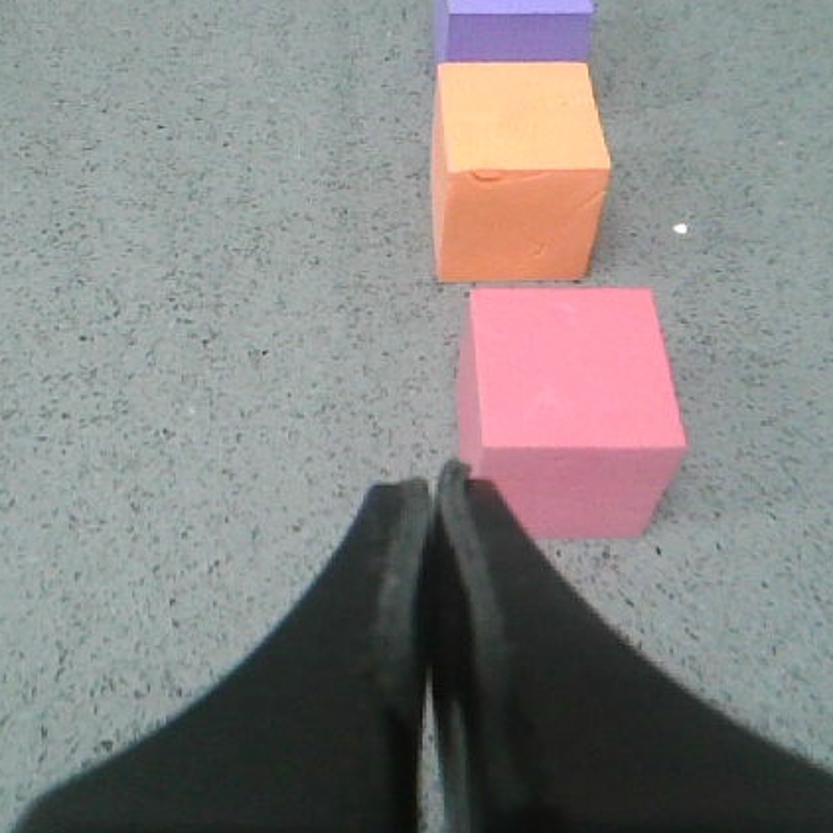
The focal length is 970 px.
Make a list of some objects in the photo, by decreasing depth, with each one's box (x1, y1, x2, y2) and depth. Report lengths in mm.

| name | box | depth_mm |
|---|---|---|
| orange cube | [432, 61, 610, 282] | 343 |
| pink cube | [458, 288, 687, 539] | 282 |

